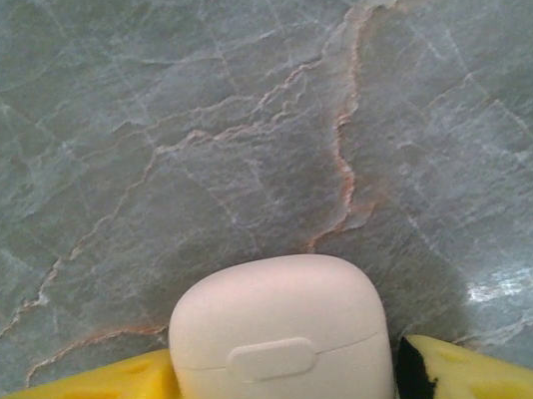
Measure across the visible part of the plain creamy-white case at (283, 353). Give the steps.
Actual size ≈ 4.4 cm
Endpoints: (171, 353), (389, 353)
Size in the image = 389 - 171 = 218 px
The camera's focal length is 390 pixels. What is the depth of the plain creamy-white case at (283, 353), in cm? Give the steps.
Depth = focal length × actual size / size in the image = 390 × 4.4 / 218 = 7.9 cm
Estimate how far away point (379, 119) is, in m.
0.09
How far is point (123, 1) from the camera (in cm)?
8.8
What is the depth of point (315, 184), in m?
0.09
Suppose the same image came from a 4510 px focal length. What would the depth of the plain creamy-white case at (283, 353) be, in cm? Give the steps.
Depth = focal length × actual size / size in the image = 4510 × 4.4 / 218 = 91.0 cm
